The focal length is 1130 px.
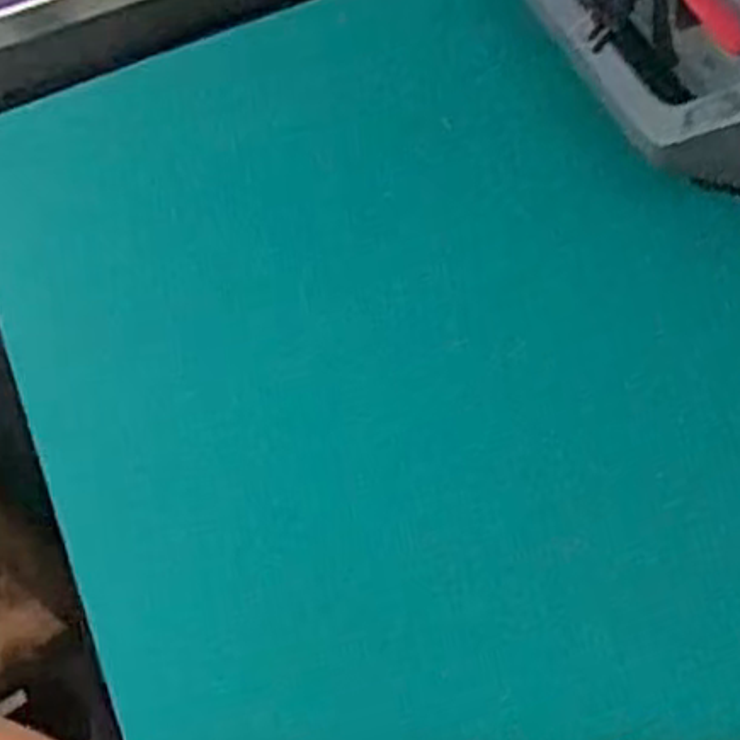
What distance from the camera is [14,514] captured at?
1126 millimetres

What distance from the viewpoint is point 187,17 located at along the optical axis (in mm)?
837

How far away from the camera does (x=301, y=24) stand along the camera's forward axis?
0.70m

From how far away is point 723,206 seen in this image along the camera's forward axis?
59.6 centimetres

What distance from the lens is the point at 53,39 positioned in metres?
0.80

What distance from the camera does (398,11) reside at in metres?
0.70

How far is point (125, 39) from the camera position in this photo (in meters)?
0.83

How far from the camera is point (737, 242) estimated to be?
1.963 ft

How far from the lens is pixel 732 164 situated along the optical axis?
58.0cm
